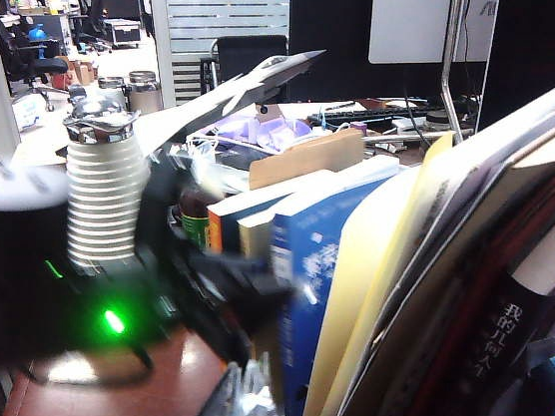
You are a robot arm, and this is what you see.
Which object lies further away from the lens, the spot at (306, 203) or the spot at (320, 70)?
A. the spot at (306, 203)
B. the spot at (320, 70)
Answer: B
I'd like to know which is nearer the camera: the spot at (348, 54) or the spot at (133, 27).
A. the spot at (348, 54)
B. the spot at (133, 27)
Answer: A
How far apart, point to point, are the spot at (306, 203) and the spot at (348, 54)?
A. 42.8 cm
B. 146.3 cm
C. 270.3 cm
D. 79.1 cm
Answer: D
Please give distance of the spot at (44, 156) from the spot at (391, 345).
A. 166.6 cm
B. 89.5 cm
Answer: B
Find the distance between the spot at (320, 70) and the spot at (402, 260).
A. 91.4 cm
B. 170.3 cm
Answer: A
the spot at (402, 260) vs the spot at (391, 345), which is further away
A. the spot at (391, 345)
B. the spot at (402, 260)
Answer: A
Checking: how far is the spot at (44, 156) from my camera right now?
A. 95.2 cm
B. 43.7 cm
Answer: A
